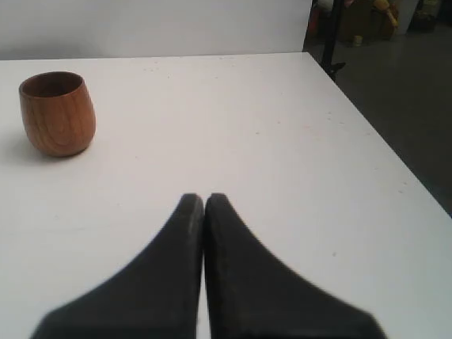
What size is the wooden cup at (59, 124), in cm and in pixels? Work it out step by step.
Physical size ≈ 9.8 cm
Endpoints: (49, 72), (66, 155)
Size in pixels = √((66 − 49)² + (155 − 72)²) = 85 px
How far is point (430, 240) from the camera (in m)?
0.353
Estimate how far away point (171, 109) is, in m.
0.544
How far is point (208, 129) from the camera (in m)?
0.502
